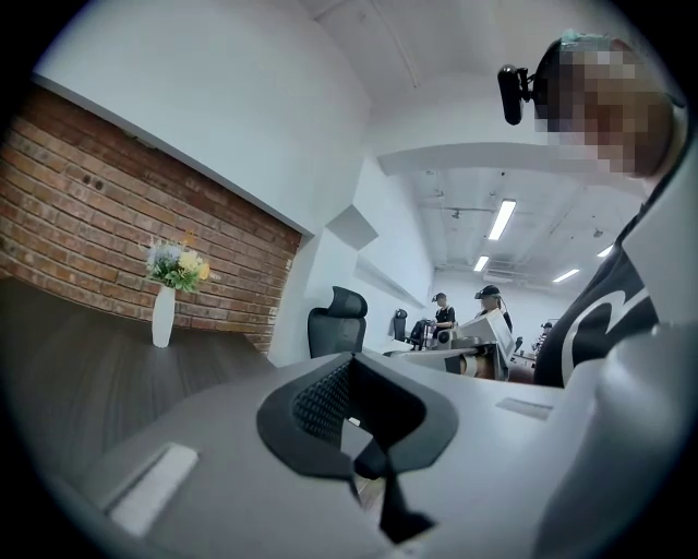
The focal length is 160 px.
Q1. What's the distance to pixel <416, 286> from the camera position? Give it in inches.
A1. 122.8 in.

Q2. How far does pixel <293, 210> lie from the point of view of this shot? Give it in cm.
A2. 80.0 cm.

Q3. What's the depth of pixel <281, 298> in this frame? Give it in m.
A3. 0.964 m.

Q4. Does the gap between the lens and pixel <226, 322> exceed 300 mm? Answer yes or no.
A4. Yes.

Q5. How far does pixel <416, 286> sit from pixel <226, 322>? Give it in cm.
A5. 308.0 cm.

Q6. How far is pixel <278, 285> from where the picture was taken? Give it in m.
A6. 0.940 m.

